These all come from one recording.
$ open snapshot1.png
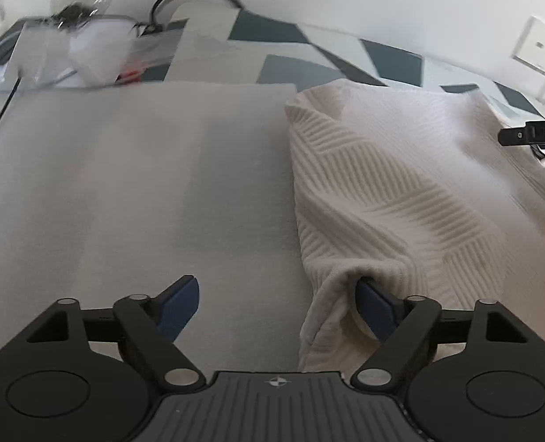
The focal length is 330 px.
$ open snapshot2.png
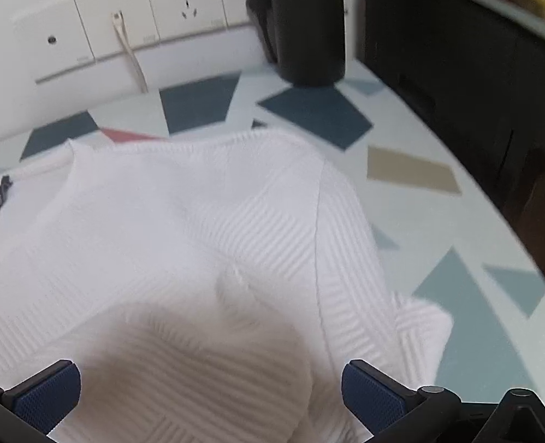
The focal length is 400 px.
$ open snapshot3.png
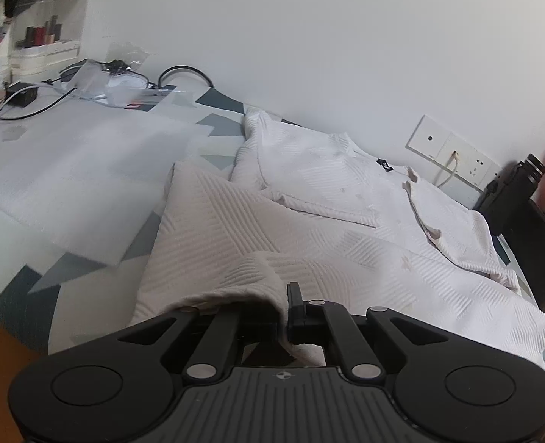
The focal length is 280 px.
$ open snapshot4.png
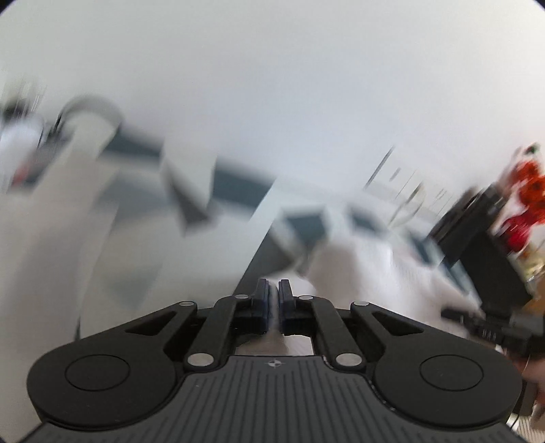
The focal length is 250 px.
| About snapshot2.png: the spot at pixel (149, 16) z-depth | 453 mm. |
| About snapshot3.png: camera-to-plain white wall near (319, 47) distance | 523 mm. |
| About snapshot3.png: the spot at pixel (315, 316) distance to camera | 107 mm. |
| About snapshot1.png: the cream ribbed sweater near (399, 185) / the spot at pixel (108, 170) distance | 216 mm. |
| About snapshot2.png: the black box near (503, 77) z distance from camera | 308 mm. |
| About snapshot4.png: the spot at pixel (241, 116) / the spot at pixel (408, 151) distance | 356 mm. |
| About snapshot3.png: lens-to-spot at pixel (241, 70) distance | 573 mm. |
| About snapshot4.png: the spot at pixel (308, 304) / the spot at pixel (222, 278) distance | 166 mm. |
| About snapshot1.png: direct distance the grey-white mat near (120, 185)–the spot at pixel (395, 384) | 229 mm. |
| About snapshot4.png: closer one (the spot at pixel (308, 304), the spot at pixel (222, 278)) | The spot at pixel (308, 304). |
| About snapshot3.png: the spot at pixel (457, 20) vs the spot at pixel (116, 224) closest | The spot at pixel (116, 224). |
